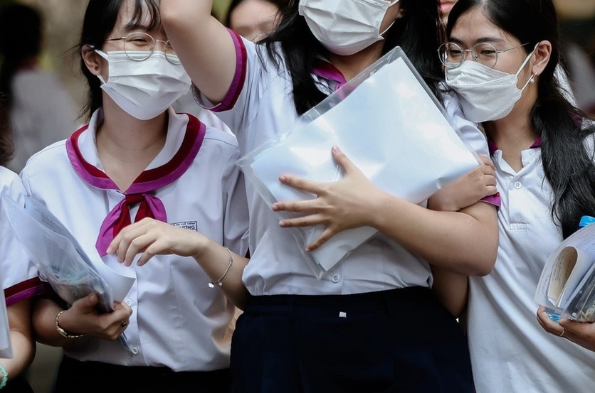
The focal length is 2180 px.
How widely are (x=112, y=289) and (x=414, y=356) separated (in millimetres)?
692

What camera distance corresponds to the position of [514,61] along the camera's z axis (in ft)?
17.2

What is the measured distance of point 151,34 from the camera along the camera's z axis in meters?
5.31

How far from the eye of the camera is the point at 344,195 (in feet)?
14.9

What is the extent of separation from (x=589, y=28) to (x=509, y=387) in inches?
1269

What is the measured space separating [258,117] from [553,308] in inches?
32.2

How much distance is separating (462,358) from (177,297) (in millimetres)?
723

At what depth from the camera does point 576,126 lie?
5328 mm

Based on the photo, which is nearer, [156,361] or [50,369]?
[156,361]

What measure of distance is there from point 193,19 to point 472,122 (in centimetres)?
88

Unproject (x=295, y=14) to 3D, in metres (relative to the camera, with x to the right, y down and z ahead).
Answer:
(-0.01, -0.44, 5.22)

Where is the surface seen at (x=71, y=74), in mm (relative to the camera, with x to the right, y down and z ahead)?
(-615, -333, 5919)

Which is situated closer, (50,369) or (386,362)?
(386,362)

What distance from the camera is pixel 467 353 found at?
5135 millimetres

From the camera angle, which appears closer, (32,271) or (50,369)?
(32,271)

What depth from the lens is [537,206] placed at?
203 inches

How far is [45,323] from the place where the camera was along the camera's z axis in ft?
17.2

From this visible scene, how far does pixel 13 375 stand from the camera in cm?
514

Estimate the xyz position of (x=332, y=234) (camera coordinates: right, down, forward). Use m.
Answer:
(0.07, 0.08, 4.58)

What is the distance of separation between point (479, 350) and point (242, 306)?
57 centimetres

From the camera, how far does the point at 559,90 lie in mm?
5557
